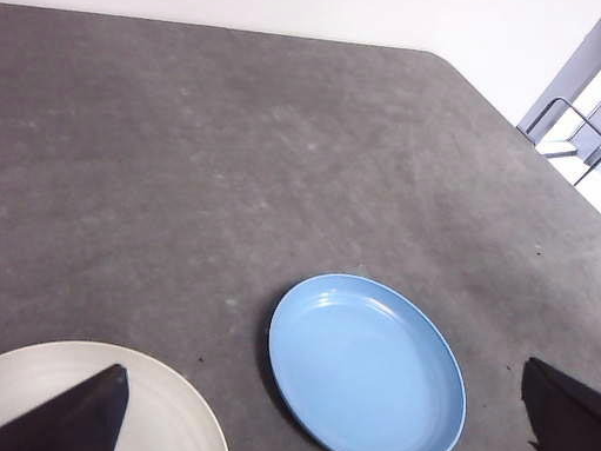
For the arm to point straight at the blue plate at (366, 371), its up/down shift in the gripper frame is 211 mm down.
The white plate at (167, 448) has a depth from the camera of 385 mm.
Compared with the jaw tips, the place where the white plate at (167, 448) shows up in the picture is lower.
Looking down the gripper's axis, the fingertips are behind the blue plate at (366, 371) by 321 mm.
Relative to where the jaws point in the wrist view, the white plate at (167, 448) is 198 mm down.
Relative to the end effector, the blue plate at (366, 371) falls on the right.
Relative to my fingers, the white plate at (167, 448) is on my left.
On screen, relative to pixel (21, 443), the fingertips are higher.
